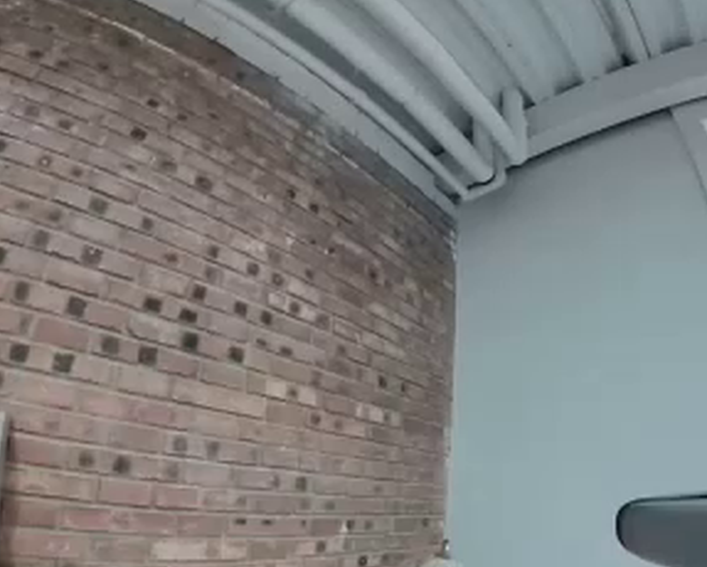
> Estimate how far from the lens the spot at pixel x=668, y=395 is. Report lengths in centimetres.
Around 96.5 centimetres.
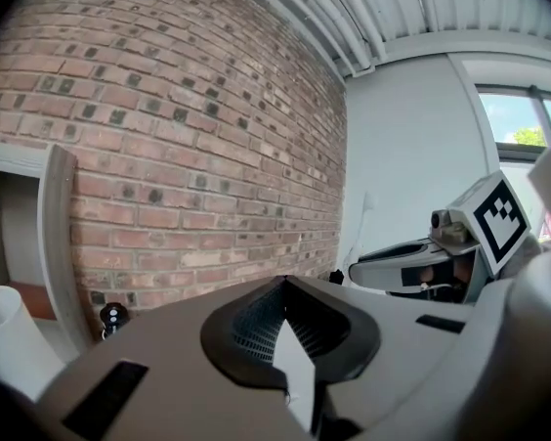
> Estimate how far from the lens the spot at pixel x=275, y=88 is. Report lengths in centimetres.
Around 52.1 centimetres.
